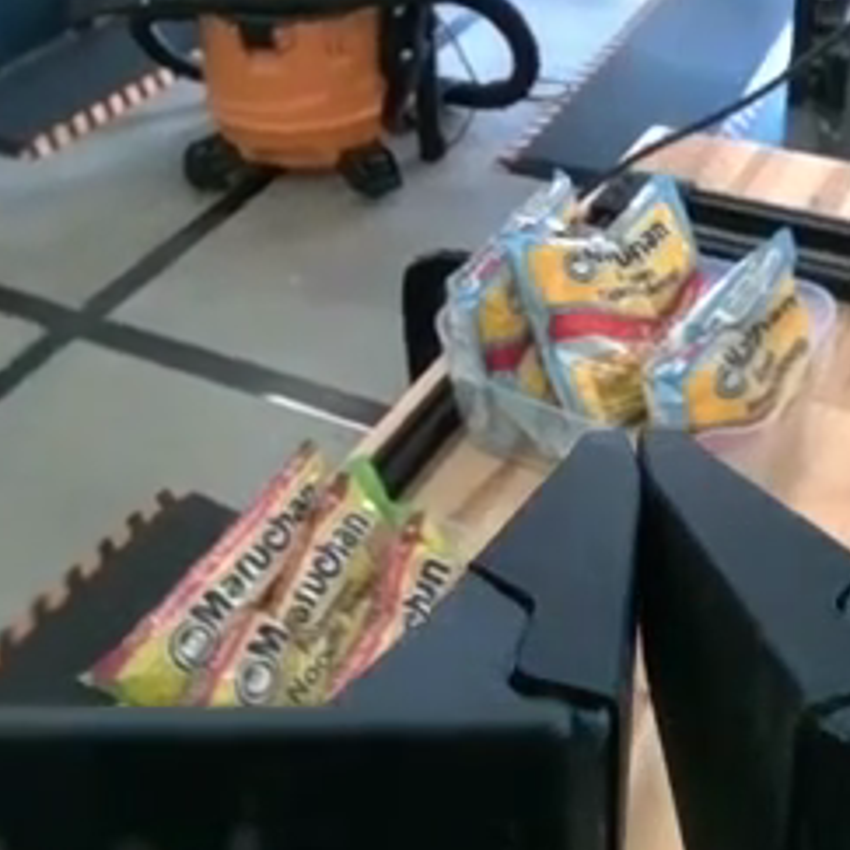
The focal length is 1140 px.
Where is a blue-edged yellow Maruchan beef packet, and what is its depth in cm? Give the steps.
Position in the image: (729, 365)
Endpoints: (694, 302), (788, 396)
Apparent size = sqrt((788 - 694)^2 + (396 - 302)^2) = 133 px
Real size ≈ 6.9 cm
Depth = focal length * real size / apparent size = 1140 * 6.9 / 133 = 59.1 cm
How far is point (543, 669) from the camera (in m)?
0.061
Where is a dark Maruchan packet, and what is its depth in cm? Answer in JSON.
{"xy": [152, 669], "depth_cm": 42.0}
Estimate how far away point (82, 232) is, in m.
2.401
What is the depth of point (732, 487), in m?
0.090
